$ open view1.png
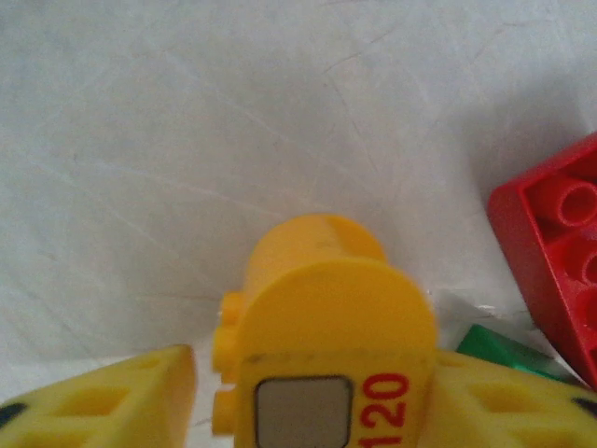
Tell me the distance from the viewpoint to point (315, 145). 8.8 cm
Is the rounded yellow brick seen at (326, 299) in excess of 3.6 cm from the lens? yes
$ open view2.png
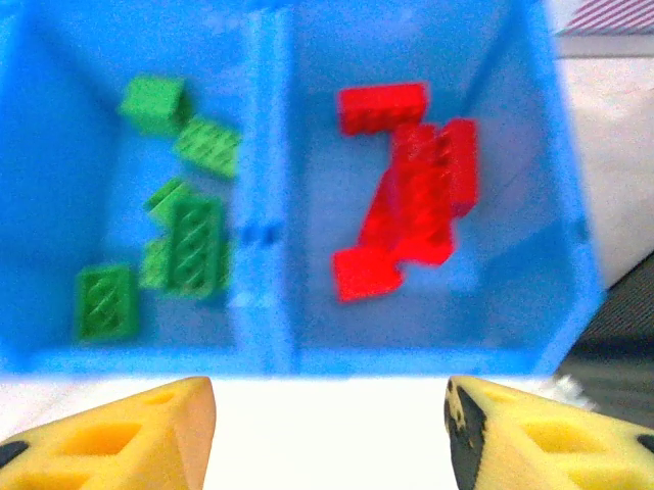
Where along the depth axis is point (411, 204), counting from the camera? 23.1 cm
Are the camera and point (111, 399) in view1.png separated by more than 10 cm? no
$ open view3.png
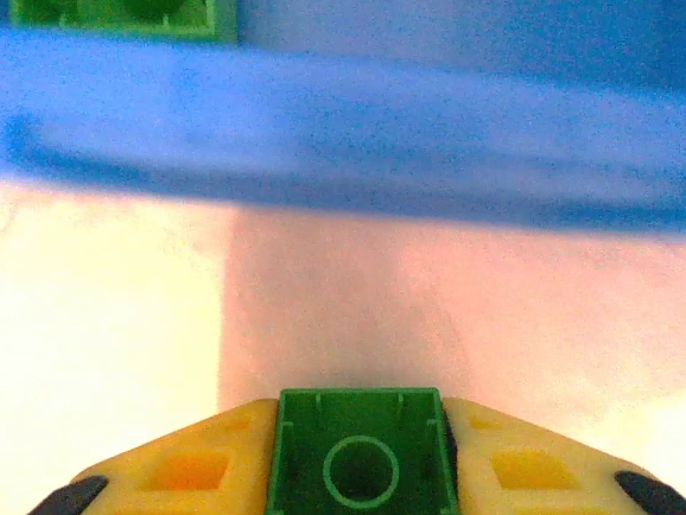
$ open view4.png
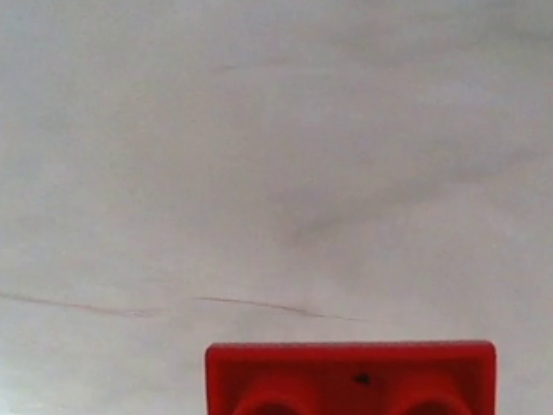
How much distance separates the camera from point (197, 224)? 15.6 cm
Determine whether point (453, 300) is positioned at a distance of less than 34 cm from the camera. yes
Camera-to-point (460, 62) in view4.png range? 15.5 cm
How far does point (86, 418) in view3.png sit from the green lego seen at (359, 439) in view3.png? 6.7 cm
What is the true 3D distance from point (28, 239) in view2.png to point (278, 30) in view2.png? 18.4 cm
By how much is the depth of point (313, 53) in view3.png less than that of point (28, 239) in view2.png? 12.9 cm
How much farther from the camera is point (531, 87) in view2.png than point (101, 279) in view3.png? 11.2 cm
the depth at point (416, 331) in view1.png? 6.7 cm
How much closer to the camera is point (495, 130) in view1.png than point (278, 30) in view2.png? 12.4 cm
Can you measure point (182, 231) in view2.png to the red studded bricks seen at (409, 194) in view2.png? 14.7 cm
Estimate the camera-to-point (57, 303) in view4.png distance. 15.6 cm
